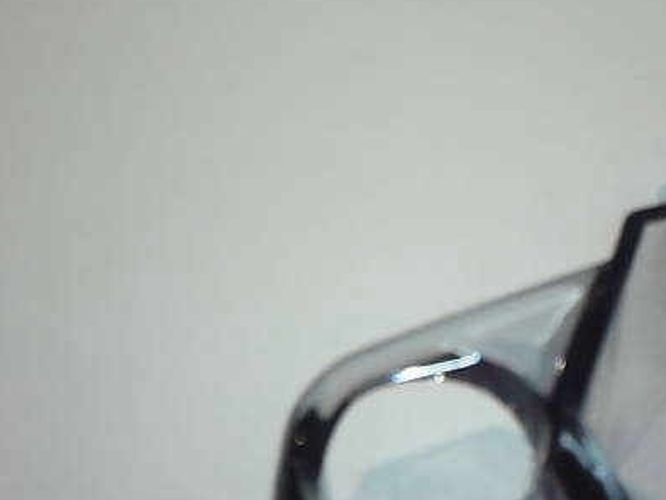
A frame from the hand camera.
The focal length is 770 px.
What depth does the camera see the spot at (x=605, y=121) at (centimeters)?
26.2 centimeters

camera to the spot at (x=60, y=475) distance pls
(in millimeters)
180 millimeters

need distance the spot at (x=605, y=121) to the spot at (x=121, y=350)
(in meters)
0.175 meters

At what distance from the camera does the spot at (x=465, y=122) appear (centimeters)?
26.2 centimeters

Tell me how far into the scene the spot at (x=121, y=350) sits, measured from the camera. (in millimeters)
203 millimeters

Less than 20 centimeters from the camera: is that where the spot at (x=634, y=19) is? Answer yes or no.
No

